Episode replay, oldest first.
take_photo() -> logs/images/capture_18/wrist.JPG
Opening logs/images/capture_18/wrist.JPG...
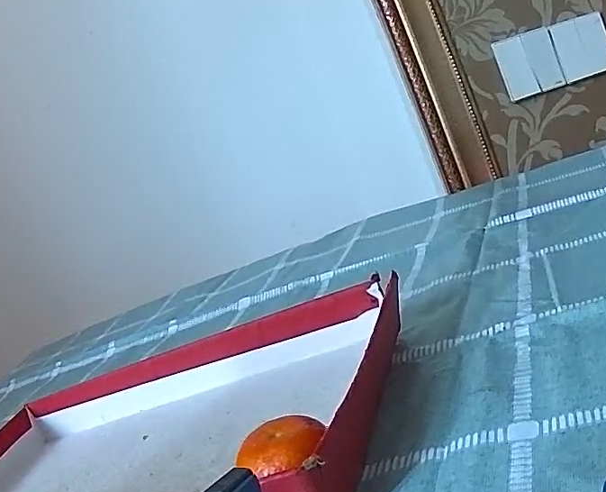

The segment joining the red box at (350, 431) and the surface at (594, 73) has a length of 804 mm.
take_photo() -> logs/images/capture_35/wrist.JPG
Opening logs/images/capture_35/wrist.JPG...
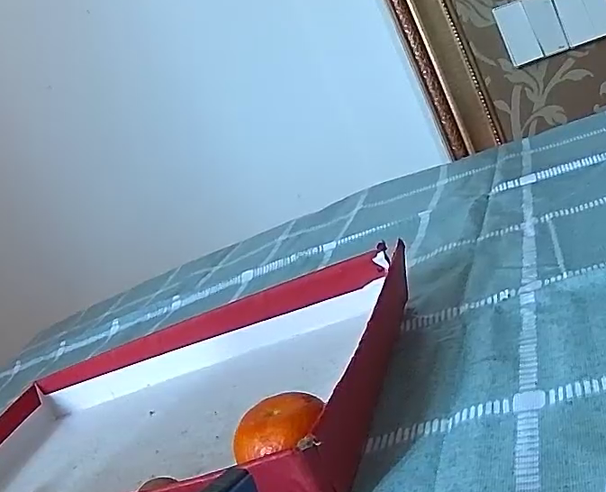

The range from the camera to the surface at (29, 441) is 476 mm.
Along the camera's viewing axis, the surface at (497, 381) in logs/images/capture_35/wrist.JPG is 269 mm out.
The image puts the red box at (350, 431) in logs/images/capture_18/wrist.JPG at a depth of 275 mm.
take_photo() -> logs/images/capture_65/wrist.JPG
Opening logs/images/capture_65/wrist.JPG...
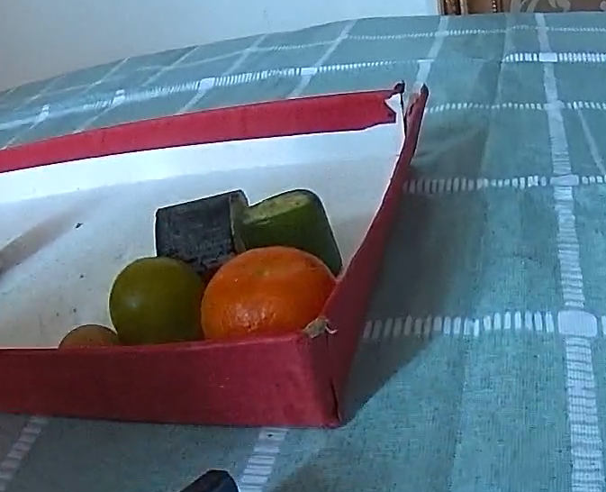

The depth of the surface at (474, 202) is 288 mm.
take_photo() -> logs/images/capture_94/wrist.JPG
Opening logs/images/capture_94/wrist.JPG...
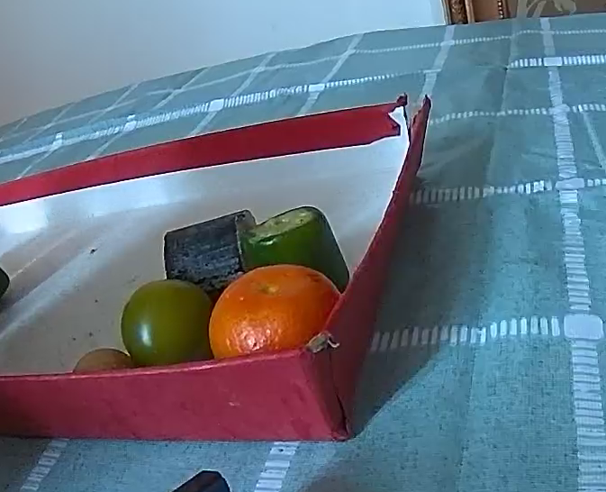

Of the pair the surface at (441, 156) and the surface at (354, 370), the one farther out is the surface at (441, 156).
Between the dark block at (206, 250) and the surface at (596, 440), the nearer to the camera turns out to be the surface at (596, 440).
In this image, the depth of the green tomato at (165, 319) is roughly 225 mm.
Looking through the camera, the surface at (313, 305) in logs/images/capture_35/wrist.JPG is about 415 mm away.
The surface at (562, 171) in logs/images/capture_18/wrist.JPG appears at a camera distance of 619 mm.
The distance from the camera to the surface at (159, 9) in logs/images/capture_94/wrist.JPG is 912 mm.
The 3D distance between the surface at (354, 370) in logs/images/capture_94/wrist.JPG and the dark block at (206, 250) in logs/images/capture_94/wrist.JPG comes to 79 mm.
